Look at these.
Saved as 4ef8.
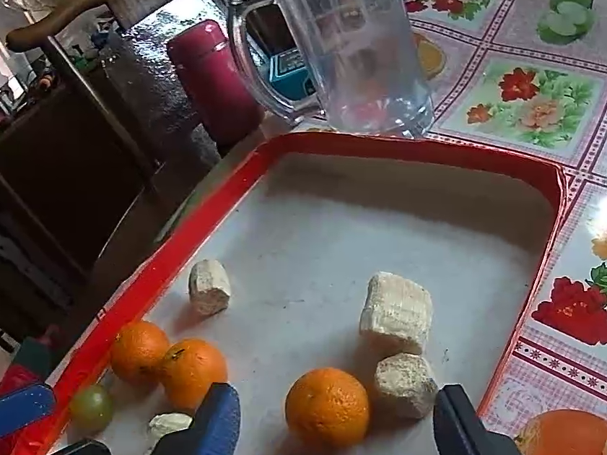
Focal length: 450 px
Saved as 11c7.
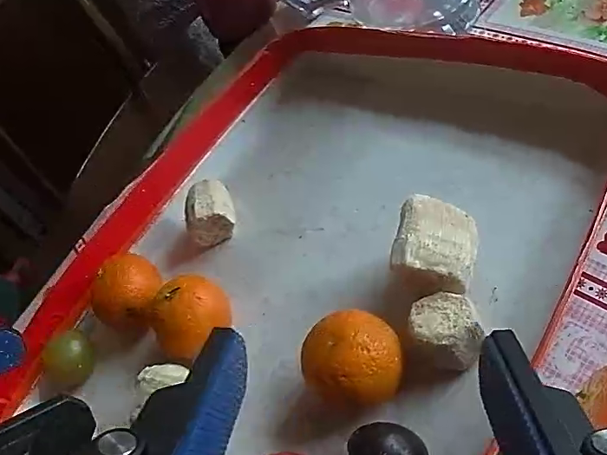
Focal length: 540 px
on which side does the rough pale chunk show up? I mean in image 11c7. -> left
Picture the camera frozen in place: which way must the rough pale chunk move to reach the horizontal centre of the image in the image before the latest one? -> right
